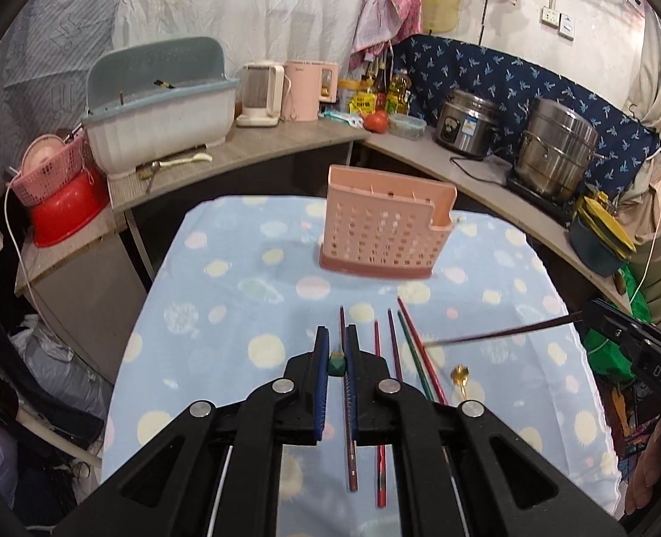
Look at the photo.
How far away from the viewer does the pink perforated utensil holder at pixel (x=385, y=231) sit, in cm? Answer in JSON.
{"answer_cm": 36.0}
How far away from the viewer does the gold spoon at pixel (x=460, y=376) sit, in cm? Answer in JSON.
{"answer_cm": 29.9}
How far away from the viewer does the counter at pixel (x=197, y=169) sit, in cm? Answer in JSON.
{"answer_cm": 51.7}
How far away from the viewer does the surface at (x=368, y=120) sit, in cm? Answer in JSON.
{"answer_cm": 93.1}
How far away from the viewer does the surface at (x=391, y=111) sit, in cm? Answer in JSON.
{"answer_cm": 106.7}
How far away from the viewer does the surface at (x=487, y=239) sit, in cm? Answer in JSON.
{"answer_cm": 51.6}
